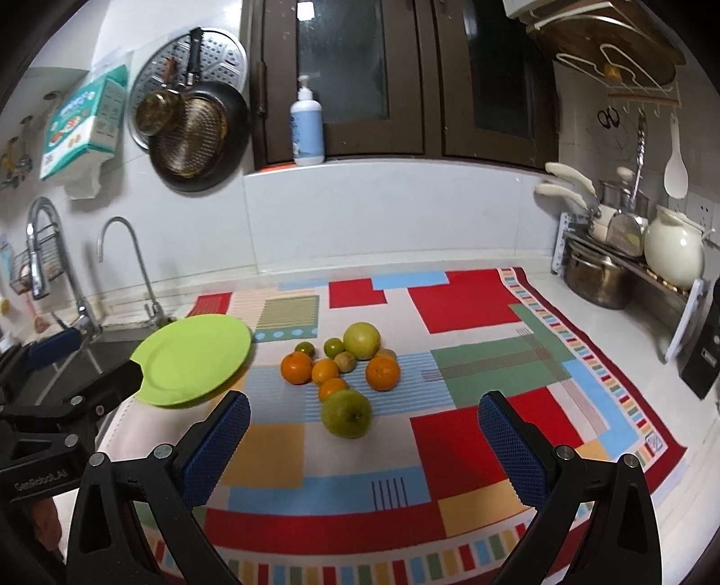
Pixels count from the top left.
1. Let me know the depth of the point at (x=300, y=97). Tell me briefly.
401 mm from the camera.
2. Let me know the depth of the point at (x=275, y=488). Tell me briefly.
209 mm from the camera.
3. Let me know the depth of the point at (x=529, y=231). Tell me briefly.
568 mm from the camera.
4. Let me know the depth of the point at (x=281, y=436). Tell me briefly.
262 mm from the camera.
